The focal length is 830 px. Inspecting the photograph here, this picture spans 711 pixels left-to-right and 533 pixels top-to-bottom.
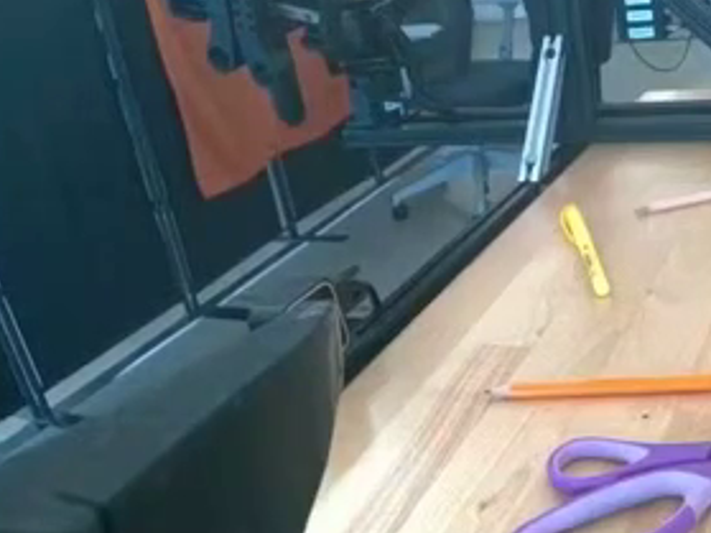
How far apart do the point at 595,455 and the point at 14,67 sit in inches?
90.29

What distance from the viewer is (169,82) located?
265.5 centimetres

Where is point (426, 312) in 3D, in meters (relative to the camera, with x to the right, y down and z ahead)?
(0.047, 0.029, 0.540)

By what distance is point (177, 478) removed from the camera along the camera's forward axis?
74 millimetres

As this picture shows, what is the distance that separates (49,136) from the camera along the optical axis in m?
2.433

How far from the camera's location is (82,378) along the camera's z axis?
8.430 ft

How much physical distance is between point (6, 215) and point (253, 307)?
733mm

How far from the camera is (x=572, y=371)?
43.7cm

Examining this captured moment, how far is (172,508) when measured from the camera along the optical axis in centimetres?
7.3

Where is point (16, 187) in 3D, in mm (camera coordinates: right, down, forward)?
(-861, -212, 2377)

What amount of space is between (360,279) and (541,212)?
0.185m

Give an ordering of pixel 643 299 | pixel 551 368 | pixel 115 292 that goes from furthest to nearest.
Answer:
pixel 115 292, pixel 643 299, pixel 551 368

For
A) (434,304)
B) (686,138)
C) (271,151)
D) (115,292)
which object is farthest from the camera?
(271,151)

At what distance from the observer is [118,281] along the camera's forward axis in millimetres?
2627

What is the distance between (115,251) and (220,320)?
367 mm

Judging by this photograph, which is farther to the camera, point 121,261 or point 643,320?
point 121,261

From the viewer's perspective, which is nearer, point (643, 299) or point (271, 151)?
point (643, 299)

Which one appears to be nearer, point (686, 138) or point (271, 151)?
point (686, 138)

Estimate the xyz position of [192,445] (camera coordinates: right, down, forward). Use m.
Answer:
(-0.013, 0.015, 0.076)

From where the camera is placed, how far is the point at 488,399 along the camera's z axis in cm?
43.3

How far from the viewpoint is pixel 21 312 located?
2420 mm

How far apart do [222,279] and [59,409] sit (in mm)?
697

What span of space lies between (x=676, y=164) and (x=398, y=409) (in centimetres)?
37.7
